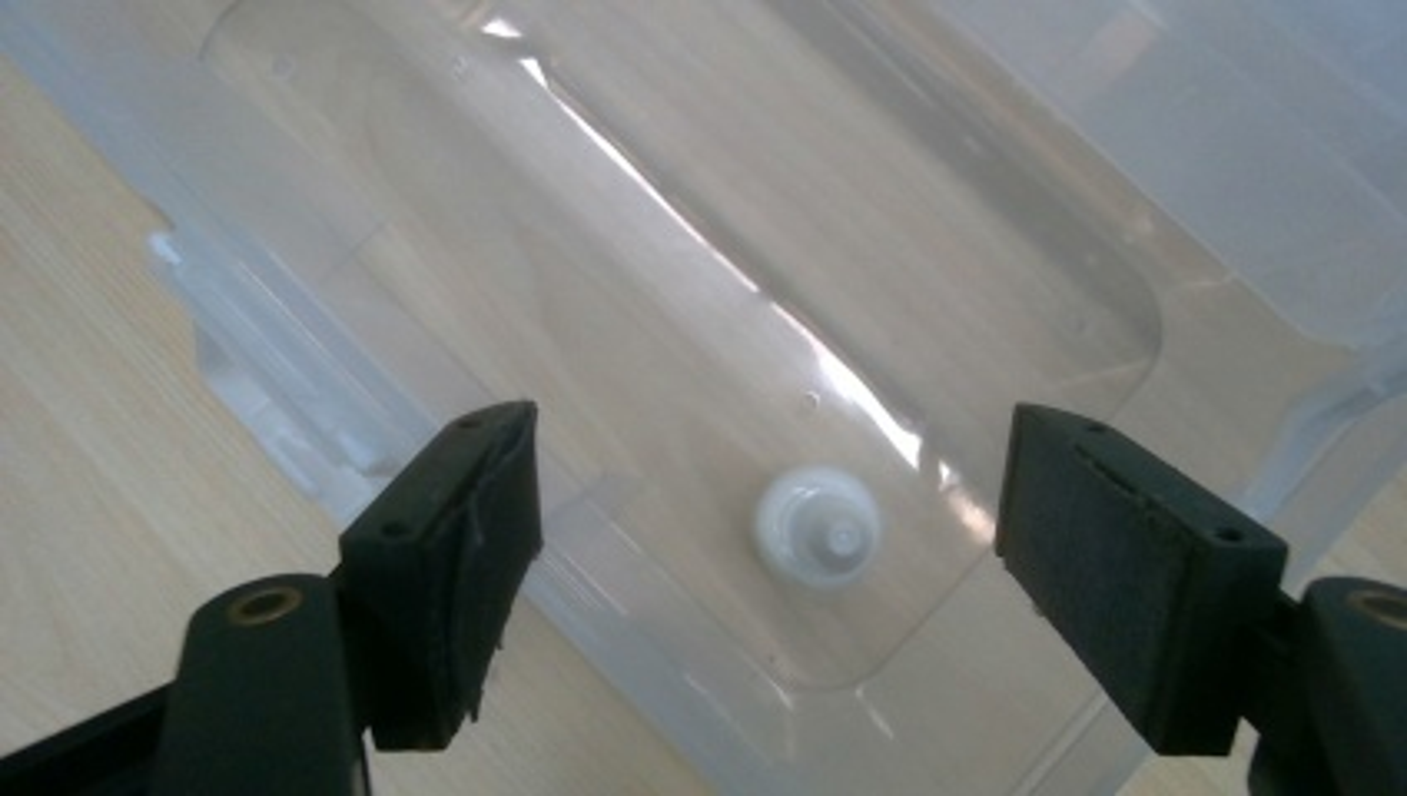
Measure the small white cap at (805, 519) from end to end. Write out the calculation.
Physical span: about 4.0 cm
Endpoints: (763, 499), (876, 555)
Span in the image = sqrt((876 - 763)^2 + (555 - 499)^2) = 126 px
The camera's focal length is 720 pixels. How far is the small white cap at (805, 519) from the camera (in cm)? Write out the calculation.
Distance = focal length * physical span / span in the image = 720 * 4.0 / 126 = 22.9 cm
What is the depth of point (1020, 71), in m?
0.247
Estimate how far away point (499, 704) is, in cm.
22.3
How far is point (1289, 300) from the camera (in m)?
0.238
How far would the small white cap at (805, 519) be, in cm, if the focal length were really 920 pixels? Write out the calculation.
Distance = focal length * physical span / span in the image = 920 * 4.0 / 126 = 29.2 cm
